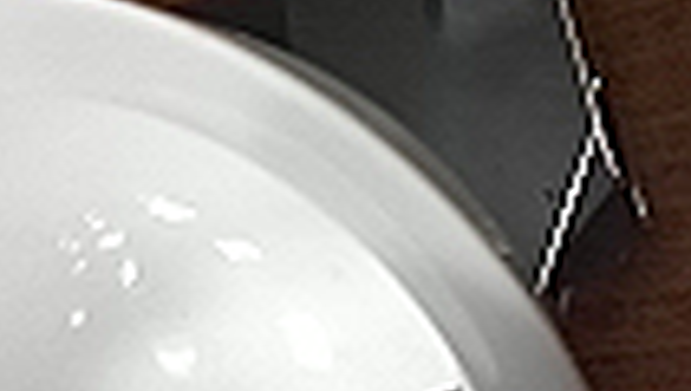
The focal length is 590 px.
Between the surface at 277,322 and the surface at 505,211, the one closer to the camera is the surface at 277,322.
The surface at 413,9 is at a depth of 18.3 in.
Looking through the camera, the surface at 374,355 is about 6.0 in away.
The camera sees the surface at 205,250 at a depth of 6.3 in.
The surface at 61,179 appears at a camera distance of 6.3 in.
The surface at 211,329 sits 6.4 in from the camera.
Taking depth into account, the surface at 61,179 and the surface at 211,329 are 2.2 in apart.
